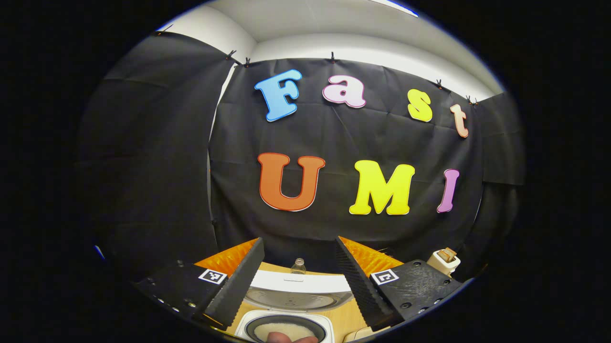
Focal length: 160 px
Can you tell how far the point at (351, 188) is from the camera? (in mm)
around 666 millimetres
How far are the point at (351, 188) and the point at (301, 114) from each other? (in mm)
around 473 millimetres
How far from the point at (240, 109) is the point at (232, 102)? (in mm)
around 92 millimetres
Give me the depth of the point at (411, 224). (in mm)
around 616 millimetres
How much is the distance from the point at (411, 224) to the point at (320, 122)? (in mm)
around 760 millimetres
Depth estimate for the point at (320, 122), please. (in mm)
around 689 millimetres
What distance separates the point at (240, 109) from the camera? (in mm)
around 722 millimetres
